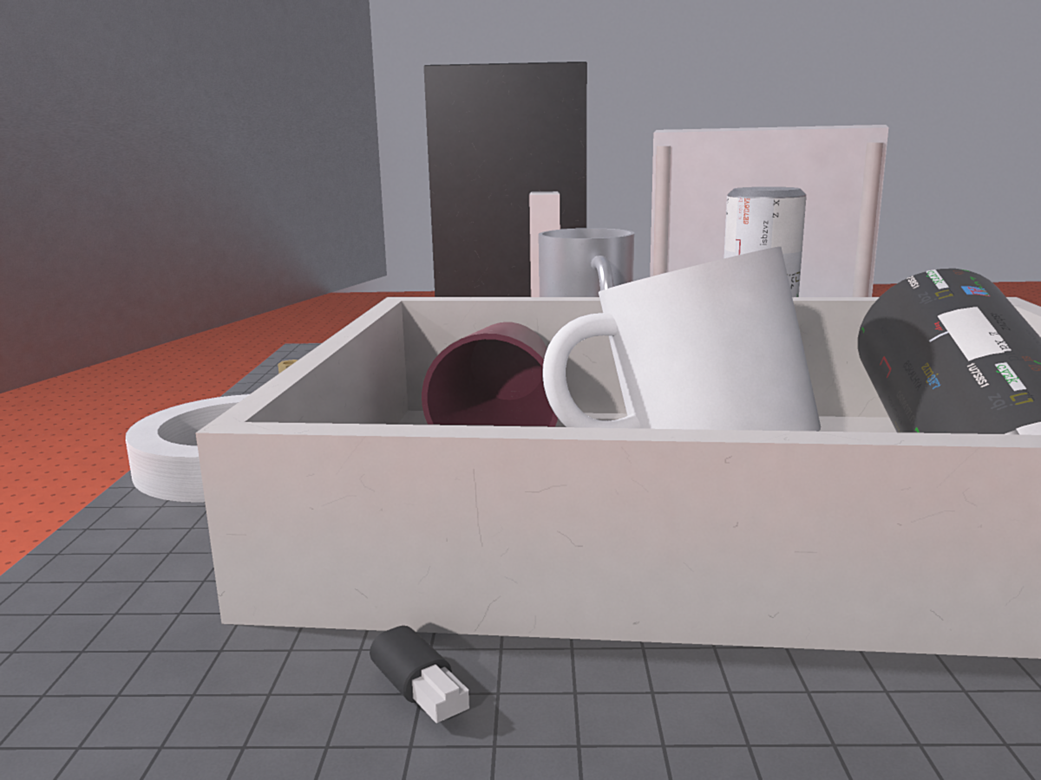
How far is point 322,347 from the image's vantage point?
409mm

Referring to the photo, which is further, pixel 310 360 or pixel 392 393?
pixel 392 393

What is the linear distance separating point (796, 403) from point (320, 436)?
0.197 metres

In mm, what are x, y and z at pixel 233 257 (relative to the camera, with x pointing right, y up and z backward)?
(-1399, 646, -4122)

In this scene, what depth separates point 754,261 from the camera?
348 millimetres

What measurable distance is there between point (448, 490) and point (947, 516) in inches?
6.43

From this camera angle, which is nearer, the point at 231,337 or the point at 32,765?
the point at 32,765

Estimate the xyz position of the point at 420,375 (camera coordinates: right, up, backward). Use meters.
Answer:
(-0.064, 0.009, -0.539)

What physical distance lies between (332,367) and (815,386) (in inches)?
11.51

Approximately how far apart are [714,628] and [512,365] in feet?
0.823

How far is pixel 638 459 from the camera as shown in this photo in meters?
0.278

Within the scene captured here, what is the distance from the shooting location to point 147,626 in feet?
1.025

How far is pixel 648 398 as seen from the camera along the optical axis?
36.4 centimetres

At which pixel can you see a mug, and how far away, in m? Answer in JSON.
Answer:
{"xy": [697, 350], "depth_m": 0.347}

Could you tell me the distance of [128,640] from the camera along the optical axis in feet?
0.997

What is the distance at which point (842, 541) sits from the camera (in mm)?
278

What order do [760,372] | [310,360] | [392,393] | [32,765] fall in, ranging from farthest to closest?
[392,393], [310,360], [760,372], [32,765]

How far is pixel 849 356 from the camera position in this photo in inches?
19.98
